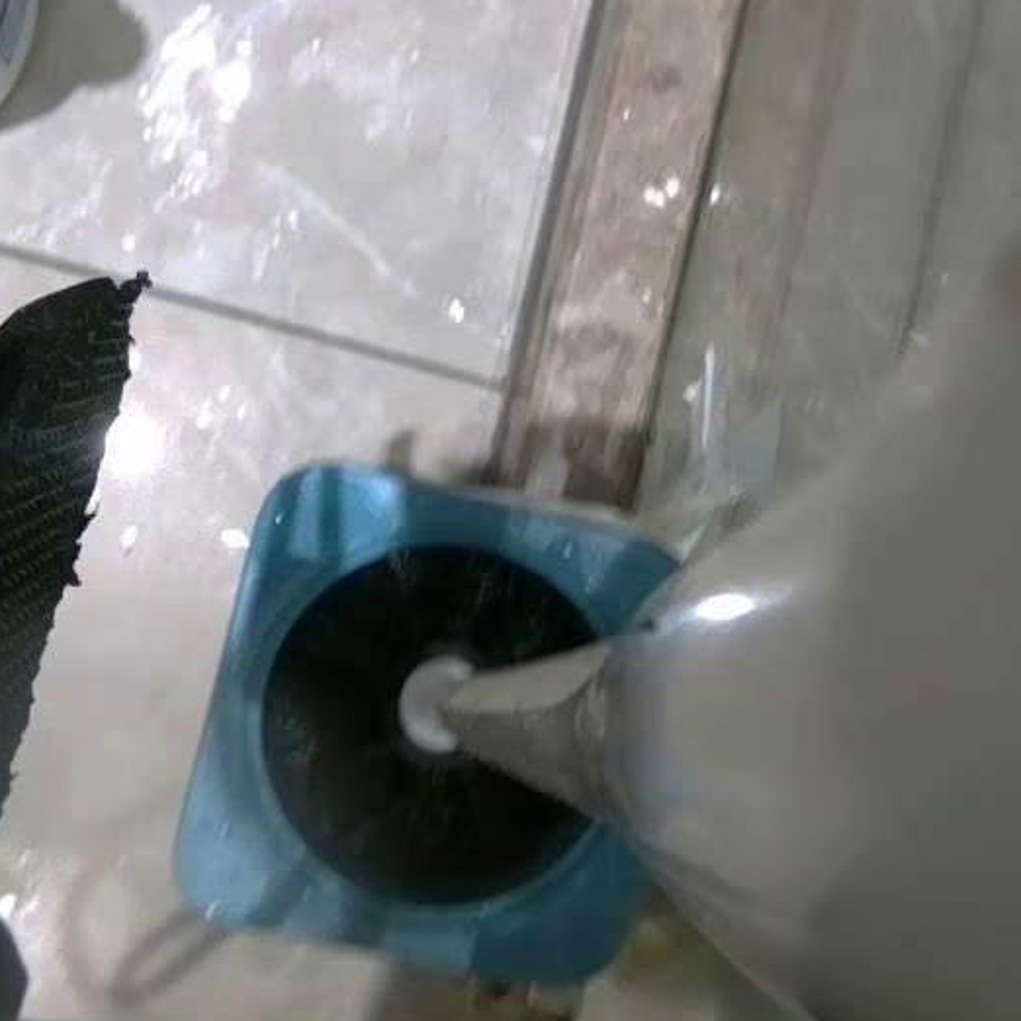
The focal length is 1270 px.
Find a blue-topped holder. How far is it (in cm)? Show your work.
Position in the image: (370, 843)
Endpoints: (391, 956), (489, 491)
Apparent size = sqrt((489 - 391)^2 + (956 - 491)^2) = 475 px
True size ≈ 10.1 cm
Distance from the camera = focal length * true size / apparent size = 1270 * 10.1 / 475 = 27.0 cm
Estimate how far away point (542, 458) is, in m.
0.417
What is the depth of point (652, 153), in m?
0.424
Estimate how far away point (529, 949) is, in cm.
27.1
